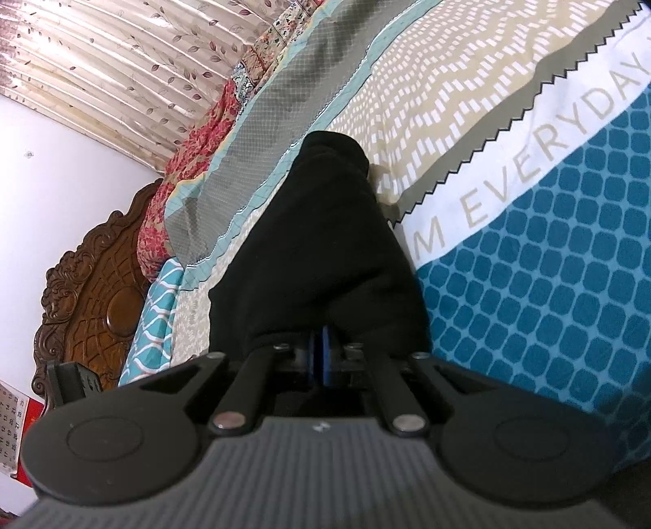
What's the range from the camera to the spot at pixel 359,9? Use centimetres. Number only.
44.6
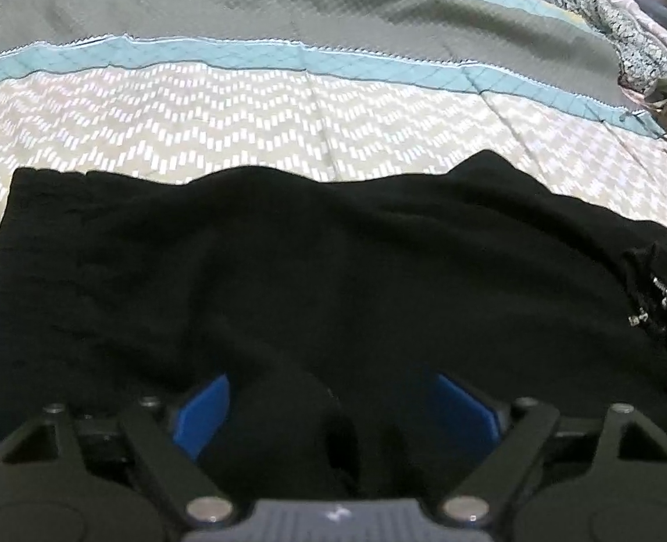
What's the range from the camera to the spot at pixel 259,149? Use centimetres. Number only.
32.7
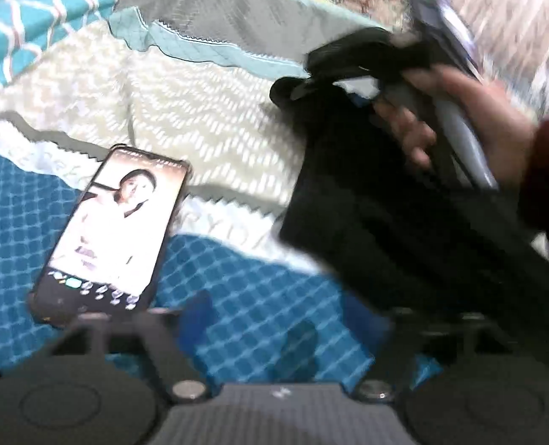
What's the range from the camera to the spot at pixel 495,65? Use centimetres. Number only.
95.0
